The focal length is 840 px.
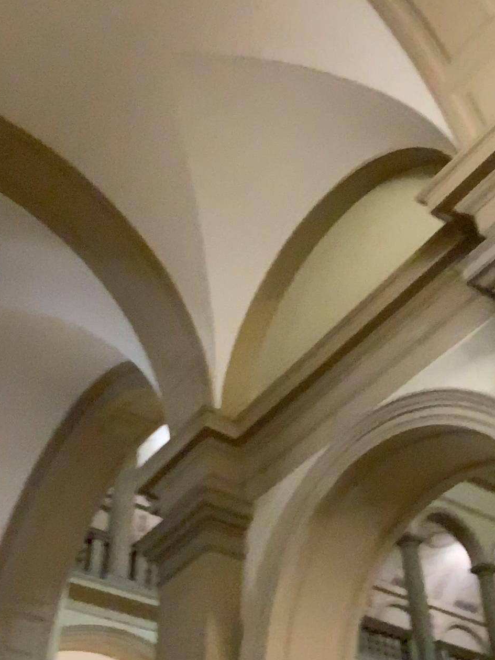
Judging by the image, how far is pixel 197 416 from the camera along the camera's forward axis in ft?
16.1

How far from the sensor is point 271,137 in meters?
5.06

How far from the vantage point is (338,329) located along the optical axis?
4217mm

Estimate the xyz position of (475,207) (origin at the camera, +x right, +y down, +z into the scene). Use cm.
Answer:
(94, -50, 352)

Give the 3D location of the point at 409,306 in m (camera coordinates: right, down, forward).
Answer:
(0.76, -0.11, 4.02)

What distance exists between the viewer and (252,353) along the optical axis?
4.92 metres

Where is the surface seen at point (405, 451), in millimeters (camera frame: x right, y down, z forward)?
(735, 566, 3914)

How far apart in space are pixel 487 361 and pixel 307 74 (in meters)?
1.98

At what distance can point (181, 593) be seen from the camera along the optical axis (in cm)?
432

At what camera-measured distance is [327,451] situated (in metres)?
4.10

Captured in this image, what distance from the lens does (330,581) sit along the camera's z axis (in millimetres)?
4147

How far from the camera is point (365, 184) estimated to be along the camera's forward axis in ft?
16.1

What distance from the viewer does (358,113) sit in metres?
4.45

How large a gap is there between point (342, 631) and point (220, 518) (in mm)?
879
